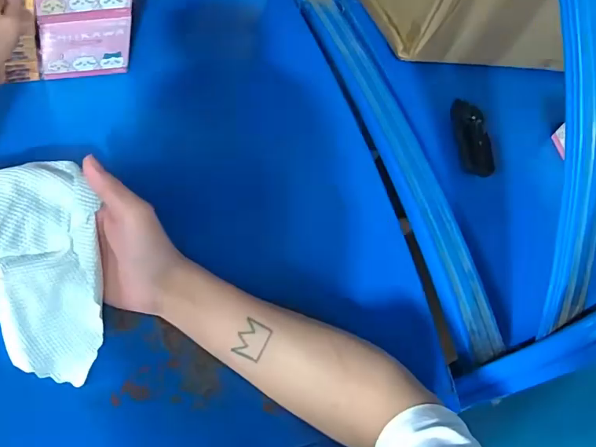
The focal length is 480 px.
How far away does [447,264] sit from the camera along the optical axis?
0.499 meters

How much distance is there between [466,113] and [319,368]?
42.8 cm

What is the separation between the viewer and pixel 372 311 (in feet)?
1.465

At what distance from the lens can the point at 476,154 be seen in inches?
23.45

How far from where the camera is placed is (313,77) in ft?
1.887

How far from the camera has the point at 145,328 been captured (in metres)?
0.370

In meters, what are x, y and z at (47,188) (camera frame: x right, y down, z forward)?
(-0.190, -0.024, 0.333)

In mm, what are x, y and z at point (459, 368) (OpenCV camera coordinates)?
(170, 145, 454)

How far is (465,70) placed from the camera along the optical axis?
67.6 centimetres

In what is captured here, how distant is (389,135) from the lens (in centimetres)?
56.8

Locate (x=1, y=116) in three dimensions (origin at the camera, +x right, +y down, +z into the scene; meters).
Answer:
(-0.295, -0.105, 0.410)

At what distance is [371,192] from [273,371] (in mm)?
238

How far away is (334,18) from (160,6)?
0.815ft

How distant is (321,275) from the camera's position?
1.451ft

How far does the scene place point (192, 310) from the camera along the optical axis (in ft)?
1.163
